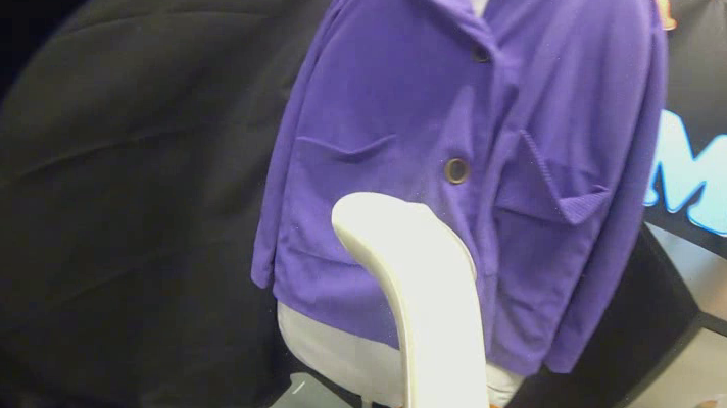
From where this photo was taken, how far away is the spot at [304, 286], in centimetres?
36.8 centimetres
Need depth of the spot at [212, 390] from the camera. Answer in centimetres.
83.3 centimetres
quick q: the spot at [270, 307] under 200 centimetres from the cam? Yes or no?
Yes
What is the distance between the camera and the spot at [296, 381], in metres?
1.040 metres
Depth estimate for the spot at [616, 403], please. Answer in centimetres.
21.2 centimetres
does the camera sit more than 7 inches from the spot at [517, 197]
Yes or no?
Yes
